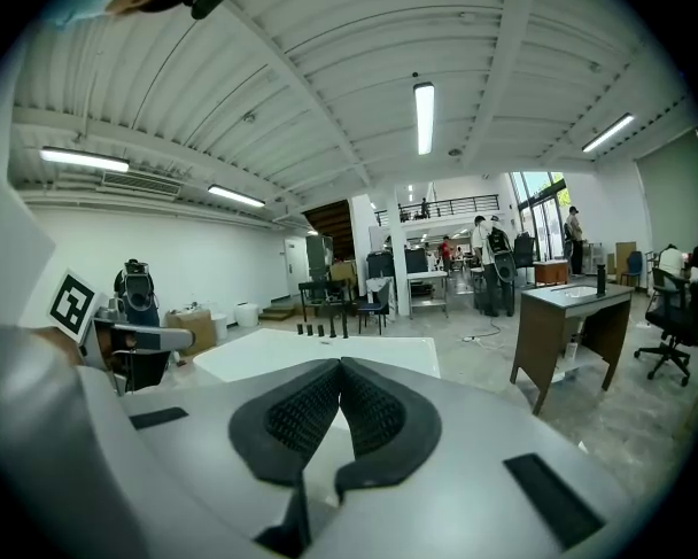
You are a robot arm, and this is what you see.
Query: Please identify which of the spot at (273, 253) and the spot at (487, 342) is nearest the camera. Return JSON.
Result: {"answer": "spot at (487, 342)"}
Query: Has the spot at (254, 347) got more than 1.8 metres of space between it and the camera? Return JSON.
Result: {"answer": false}
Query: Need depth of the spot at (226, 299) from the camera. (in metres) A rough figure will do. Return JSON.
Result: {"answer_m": 3.4}
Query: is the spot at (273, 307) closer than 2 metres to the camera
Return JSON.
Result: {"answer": false}
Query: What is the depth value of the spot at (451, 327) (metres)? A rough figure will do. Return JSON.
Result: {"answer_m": 2.4}
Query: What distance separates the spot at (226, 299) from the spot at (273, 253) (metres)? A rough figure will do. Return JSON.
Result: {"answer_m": 2.0}
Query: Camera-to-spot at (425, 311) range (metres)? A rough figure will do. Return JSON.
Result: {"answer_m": 3.4}
